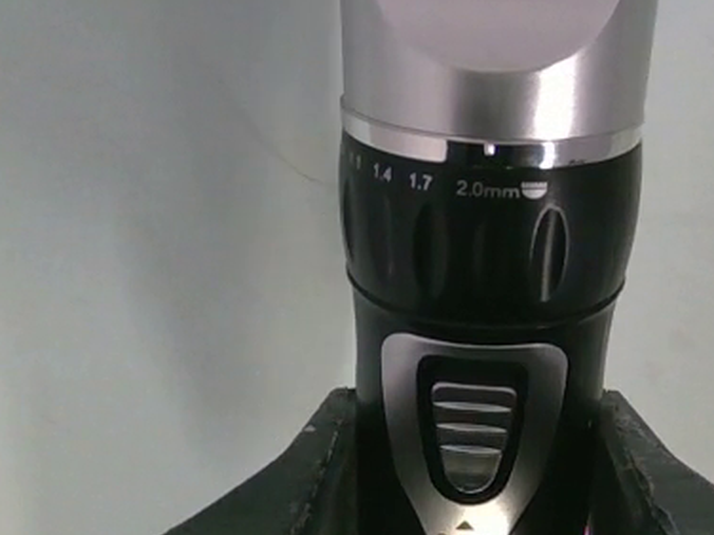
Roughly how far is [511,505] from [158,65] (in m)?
0.12

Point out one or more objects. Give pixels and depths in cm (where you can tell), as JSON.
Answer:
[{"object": "black dial ring", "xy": [485, 228]}, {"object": "slide switch", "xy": [471, 433], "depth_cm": 10.6}, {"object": "hair clipper", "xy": [504, 0], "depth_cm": 8.8}]

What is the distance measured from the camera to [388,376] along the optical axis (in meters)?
0.11

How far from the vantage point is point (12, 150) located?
0.19m

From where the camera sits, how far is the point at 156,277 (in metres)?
0.20

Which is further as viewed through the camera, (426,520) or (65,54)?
(65,54)

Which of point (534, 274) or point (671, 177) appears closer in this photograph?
point (534, 274)

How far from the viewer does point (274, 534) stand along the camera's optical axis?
8.3 cm

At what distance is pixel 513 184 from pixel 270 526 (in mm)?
45

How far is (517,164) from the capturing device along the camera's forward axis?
91 mm

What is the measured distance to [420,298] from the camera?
100 millimetres

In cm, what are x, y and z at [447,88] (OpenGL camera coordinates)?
(1.0, 2.0, -9.1)

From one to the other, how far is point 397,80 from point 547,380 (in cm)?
4.2

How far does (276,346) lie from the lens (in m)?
0.20

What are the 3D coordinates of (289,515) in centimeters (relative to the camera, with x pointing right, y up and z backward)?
(-0.7, -2.6, -8.8)

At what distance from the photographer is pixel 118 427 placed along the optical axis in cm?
21.4

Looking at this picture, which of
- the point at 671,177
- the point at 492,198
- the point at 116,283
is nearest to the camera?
the point at 492,198

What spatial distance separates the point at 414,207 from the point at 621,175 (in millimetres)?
27
